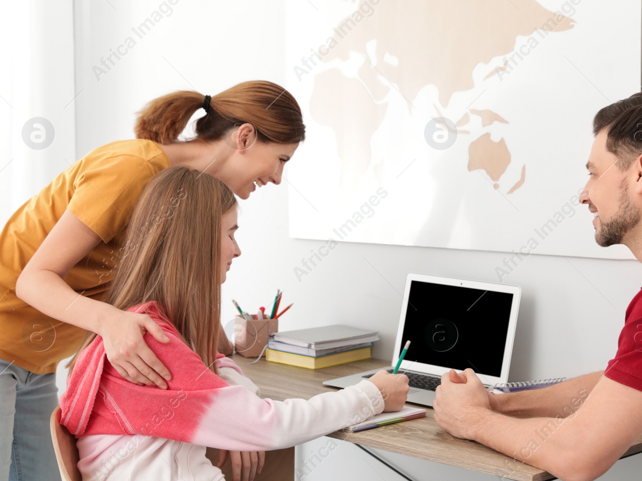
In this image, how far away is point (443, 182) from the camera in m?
1.83

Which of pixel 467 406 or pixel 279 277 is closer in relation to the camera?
pixel 467 406

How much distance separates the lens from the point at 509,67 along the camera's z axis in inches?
65.7

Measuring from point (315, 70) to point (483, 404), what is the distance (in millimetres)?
1242

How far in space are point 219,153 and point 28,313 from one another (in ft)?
1.79

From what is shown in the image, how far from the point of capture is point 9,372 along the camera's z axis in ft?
4.83

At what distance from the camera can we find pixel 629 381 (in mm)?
1006

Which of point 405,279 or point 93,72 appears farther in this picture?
point 93,72

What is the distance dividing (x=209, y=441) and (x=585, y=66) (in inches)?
46.1

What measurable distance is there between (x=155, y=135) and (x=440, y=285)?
0.83 meters

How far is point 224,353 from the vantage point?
6.53 ft

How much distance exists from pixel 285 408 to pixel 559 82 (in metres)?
1.00

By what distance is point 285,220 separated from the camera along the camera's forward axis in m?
2.28

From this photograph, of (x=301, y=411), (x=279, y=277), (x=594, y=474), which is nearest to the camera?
(x=594, y=474)

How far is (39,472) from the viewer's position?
164cm

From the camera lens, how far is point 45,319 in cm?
147

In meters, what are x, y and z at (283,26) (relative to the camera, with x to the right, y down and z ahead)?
(-0.13, -0.72, 2.24)

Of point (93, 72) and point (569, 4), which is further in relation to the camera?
point (93, 72)

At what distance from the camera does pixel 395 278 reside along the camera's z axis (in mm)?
1973

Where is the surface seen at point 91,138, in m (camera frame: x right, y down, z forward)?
(-0.99, -0.44, 2.91)

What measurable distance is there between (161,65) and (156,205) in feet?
5.08

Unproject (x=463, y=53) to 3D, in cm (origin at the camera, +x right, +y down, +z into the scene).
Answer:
(38, -50, 176)

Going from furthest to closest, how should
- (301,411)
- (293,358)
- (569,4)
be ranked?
(293,358) > (569,4) > (301,411)
